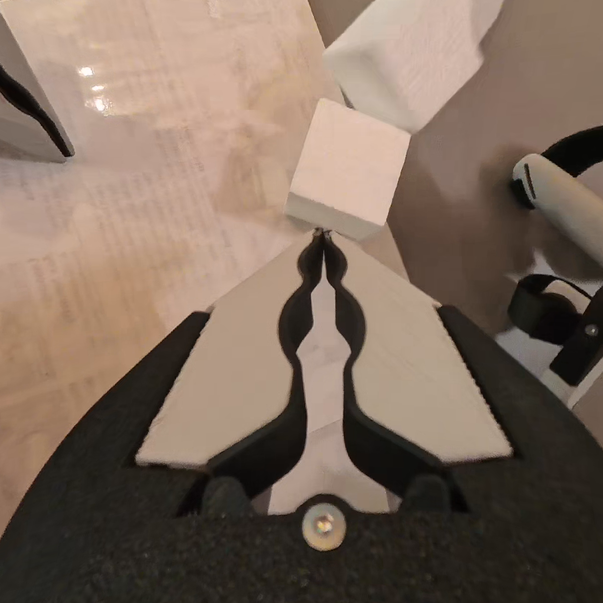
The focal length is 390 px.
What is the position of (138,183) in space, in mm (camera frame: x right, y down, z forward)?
(-89, -66, 219)

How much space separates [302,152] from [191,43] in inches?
4.40

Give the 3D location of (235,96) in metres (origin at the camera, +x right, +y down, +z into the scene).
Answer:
(-0.038, -0.121, 0.225)

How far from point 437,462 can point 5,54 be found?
0.233 meters

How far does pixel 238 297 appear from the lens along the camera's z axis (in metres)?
0.102

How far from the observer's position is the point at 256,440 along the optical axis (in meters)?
0.069

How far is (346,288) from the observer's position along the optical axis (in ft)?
0.339

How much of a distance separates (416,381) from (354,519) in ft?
0.101

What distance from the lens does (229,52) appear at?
22.5 cm

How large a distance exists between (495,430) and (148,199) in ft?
0.680

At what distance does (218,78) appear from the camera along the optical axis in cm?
22.4

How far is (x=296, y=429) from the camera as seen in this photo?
0.073 meters

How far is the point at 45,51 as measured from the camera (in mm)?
215

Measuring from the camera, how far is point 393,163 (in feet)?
0.602

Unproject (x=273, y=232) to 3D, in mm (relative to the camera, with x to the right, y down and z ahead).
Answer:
(-16, -41, 227)

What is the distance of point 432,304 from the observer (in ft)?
0.315
